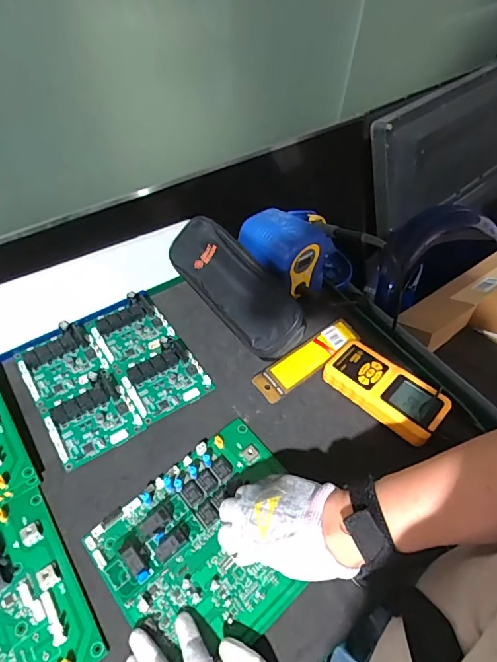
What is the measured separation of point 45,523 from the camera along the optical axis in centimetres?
42.1

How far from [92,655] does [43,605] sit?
0.06m

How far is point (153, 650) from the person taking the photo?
0.35m

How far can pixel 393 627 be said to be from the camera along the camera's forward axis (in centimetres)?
33.7

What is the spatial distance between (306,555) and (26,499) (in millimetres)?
290

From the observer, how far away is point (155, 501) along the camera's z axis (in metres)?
0.44

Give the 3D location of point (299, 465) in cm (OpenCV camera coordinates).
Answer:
(5.7, 15.1, 47.3)

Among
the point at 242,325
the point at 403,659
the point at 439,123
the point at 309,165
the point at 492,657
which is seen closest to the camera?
the point at 492,657

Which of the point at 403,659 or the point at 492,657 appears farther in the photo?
the point at 403,659

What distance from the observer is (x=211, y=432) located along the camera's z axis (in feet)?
1.61

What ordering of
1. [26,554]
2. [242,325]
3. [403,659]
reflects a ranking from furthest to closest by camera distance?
[242,325], [26,554], [403,659]

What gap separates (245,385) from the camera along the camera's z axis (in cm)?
52.9

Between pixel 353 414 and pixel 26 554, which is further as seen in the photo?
pixel 353 414

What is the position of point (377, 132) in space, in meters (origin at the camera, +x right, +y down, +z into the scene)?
(0.280, -0.431, 0.916)

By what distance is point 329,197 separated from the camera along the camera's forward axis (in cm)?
112.5

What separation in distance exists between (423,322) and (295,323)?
0.911ft

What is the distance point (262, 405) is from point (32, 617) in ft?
0.98

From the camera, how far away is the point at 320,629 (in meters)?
0.38

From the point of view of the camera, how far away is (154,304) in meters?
0.60

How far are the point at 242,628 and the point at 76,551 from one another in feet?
0.57

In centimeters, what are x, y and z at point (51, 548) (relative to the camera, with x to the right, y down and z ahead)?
(-19.1, 21.0, 40.8)

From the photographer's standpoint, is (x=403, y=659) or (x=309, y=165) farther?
(x=309, y=165)

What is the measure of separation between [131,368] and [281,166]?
2.445 ft
